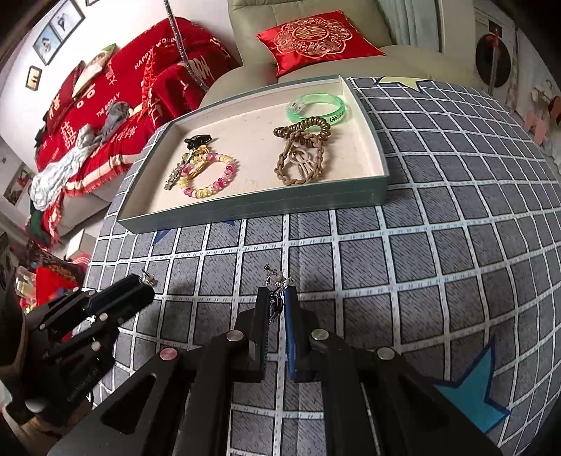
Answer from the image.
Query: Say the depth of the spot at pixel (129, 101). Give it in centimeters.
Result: 101.0 cm
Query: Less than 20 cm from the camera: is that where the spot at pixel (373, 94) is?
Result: no
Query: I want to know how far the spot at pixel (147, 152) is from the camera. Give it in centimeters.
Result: 34.8 cm
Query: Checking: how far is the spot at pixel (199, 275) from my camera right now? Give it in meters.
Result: 0.181 m
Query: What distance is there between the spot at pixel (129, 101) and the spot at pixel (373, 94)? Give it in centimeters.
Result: 157.4 cm
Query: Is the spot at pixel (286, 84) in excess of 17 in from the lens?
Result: no
